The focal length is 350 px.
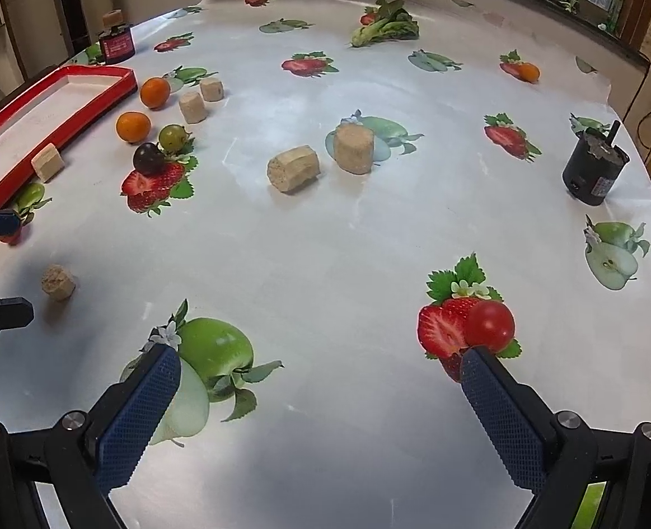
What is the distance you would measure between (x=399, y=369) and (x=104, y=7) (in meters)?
2.343

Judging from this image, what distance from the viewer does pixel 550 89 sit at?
448 mm

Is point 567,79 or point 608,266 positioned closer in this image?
point 608,266

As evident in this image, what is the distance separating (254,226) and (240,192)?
0.038 meters

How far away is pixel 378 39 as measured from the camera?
46.9 centimetres

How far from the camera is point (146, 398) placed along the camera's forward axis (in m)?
0.085

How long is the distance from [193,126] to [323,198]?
0.164 metres

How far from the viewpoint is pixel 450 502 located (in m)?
0.147

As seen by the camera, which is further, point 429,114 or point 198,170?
point 429,114

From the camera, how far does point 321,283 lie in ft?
0.722

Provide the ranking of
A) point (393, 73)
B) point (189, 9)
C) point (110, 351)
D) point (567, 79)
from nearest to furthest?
point (110, 351) < point (393, 73) < point (567, 79) < point (189, 9)

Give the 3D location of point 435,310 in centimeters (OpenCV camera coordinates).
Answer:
(7.1, 3.0, 21.3)

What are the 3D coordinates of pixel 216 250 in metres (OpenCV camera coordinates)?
(-0.075, -0.009, 0.229)

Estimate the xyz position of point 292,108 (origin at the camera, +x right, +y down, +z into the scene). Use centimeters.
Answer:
(-3.4, -16.2, 33.1)

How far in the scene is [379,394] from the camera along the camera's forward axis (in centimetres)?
18.2

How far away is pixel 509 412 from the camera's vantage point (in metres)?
0.077

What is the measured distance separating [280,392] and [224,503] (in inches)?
2.82

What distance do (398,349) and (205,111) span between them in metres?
0.289

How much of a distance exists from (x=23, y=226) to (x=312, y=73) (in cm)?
37.0

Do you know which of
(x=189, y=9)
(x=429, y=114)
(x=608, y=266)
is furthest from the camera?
(x=189, y=9)

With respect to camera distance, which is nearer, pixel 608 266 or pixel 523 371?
pixel 523 371

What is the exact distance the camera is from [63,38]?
1.261 meters

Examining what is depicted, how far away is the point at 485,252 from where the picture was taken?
242 millimetres
